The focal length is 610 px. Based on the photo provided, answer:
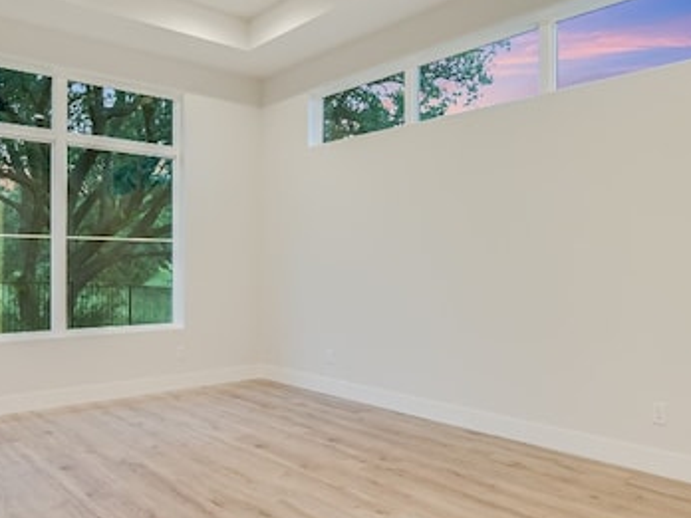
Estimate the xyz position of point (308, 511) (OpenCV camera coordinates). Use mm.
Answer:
(-194, 1254, 3009)

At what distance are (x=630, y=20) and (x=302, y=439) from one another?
11.3 feet

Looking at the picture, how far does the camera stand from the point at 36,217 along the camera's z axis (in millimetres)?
4975

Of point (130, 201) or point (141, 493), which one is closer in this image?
point (141, 493)

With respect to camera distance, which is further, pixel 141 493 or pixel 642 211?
pixel 642 211

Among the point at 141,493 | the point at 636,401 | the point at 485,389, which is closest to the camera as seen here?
the point at 141,493

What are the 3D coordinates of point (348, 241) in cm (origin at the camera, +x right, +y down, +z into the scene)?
(0, -16, 567)

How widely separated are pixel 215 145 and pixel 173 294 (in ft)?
5.24

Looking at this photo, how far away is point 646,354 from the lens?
12.7 ft

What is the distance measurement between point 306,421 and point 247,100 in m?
3.55

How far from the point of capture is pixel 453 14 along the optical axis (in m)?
4.85

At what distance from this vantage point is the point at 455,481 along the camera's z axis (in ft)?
11.6

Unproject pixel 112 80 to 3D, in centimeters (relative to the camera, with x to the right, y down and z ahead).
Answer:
(-218, -166, 544)

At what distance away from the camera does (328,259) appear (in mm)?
5843

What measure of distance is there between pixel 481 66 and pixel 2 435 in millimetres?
4461

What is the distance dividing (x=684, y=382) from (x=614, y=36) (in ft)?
7.10

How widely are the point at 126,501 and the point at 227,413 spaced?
1.87 m

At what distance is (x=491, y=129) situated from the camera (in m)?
4.64

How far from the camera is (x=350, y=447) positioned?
4100 mm

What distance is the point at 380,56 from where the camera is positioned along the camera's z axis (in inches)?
213

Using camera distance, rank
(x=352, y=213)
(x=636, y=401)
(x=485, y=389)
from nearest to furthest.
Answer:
(x=636, y=401) < (x=485, y=389) < (x=352, y=213)

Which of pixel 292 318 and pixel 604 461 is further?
pixel 292 318

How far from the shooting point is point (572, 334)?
4.19 metres
